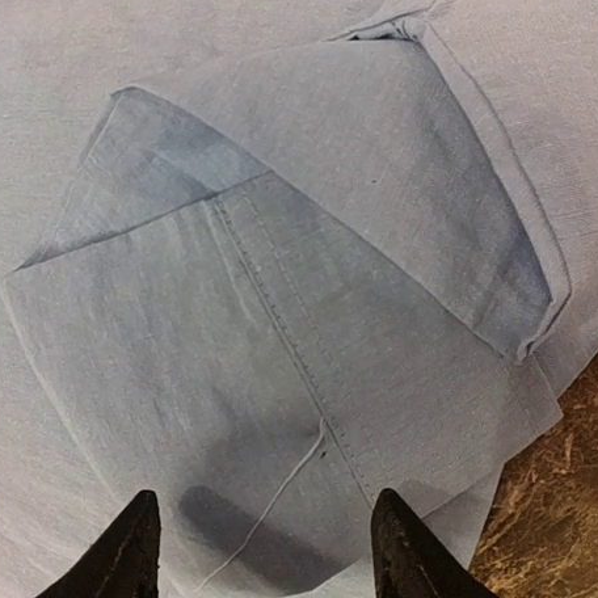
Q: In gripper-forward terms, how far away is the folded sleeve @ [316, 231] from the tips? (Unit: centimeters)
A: 4.3 cm
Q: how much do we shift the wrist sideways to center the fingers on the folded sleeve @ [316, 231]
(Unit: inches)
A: Right 0.5 in
